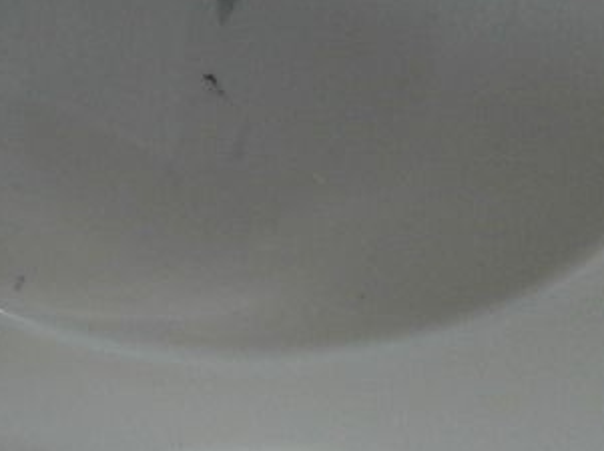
**Question:** How far from the camera would you say the point at (x=211, y=297) is?
**Answer:** The estimated depth of the point at (x=211, y=297) from the camera is 17.4cm.

**Question:** How far does the camera sit from the point at (x=181, y=423)?
**Answer:** From the viewpoint of this photo, the point at (x=181, y=423) is 15.3cm away.

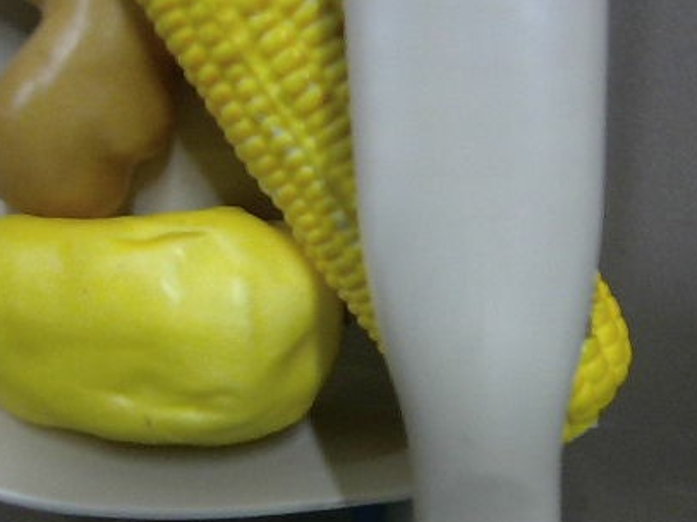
**Question:** How far from the camera would you say the point at (x=52, y=105) is?
**Answer:** The estimated depth of the point at (x=52, y=105) from the camera is 17.4cm.

**Question:** How far does the camera sit from the point at (x=690, y=134)?
**Answer:** From the viewpoint of this photo, the point at (x=690, y=134) is 19.9cm away.

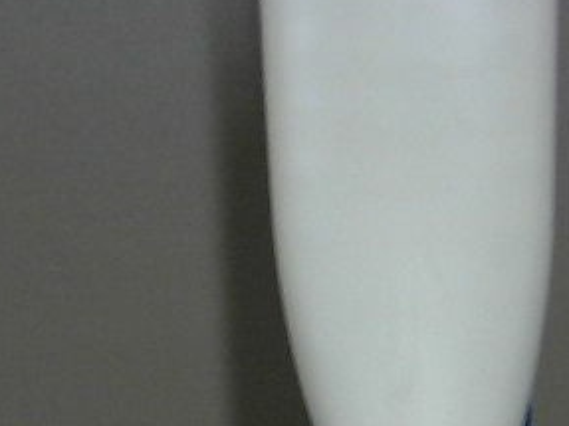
**Question:** How far from the camera would you say the point at (x=381, y=155) is?
**Answer:** The estimated depth of the point at (x=381, y=155) from the camera is 12.3cm.

**Question:** How far does the camera sit from the point at (x=84, y=415)?
**Answer:** From the viewpoint of this photo, the point at (x=84, y=415) is 26.3cm away.

